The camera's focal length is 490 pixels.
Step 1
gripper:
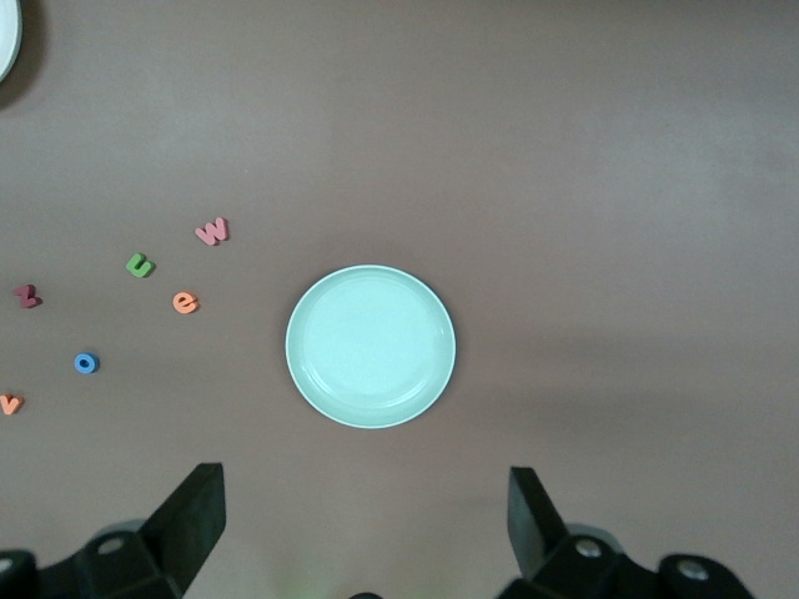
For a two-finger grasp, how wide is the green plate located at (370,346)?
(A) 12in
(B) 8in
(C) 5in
(B)
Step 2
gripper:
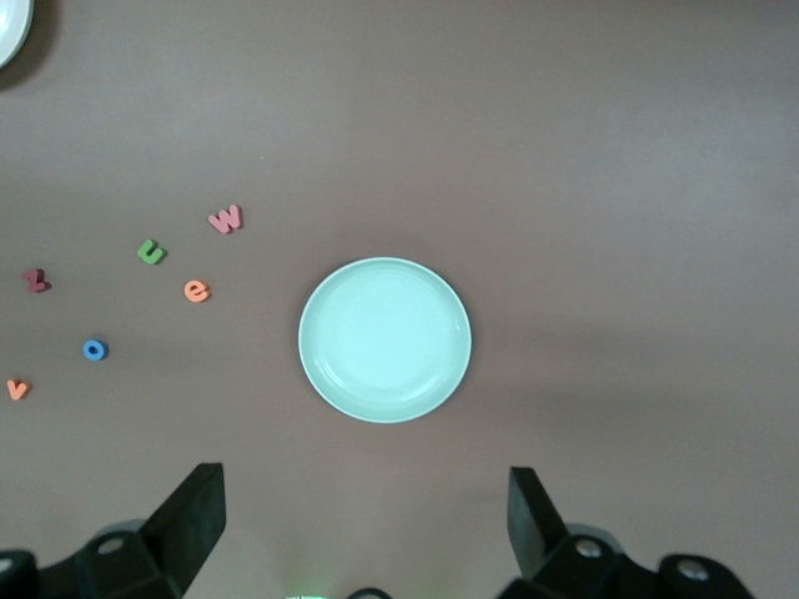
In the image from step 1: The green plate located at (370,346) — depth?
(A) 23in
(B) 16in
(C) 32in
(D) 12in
(A)
